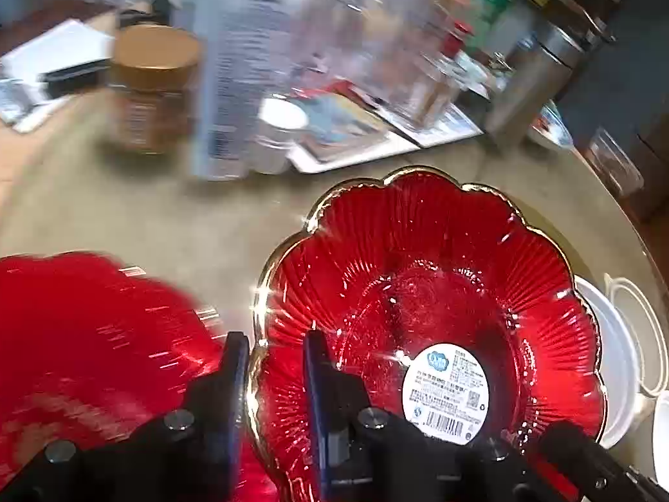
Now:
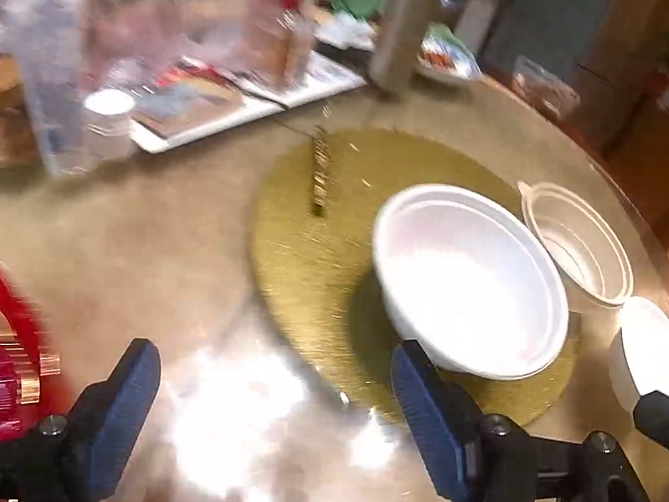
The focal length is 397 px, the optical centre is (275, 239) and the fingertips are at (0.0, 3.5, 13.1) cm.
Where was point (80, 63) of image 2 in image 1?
[273, 69]
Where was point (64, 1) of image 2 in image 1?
out of view
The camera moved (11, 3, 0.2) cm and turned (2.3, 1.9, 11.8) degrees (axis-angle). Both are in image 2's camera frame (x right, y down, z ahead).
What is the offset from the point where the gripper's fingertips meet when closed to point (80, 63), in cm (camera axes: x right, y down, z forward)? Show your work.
In image 1: (273, 69)
Lens distortion: too large to triangulate
Estimated depth ≈ 24.2 cm
Right of the camera ≈ -14.1 cm
Down from the camera ≈ -12.7 cm
Offset = (right, down, depth) − fingertips = (-14.1, -12.7, 24.2) − (0.0, 3.5, 13.1) = (-14.1, -16.2, 11.1) cm
Between the fingers? no
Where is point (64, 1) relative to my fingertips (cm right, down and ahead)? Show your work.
In image 1: out of view, so can't triangulate
Estimated depth ≈ 20.1 cm
Right of the camera ≈ -13.9 cm
Down from the camera ≈ -15.7 cm
Offset = (right, down, depth) − fingertips = (-13.9, -15.7, 20.1) − (0.0, 3.5, 13.1) = (-13.9, -19.2, 7.0) cm
Between the fingers? no
